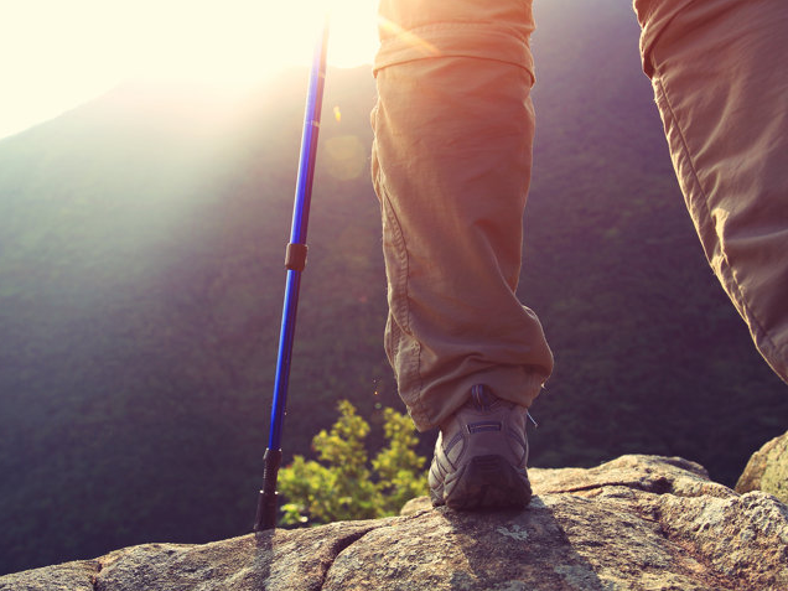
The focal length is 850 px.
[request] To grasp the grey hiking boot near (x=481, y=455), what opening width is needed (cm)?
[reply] about 10.0 cm
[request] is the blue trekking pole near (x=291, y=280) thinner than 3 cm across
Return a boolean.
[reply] true
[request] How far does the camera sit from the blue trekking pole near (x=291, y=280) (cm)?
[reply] about 103.8 cm
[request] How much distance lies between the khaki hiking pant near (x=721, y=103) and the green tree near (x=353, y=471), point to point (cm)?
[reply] about 203.9 cm
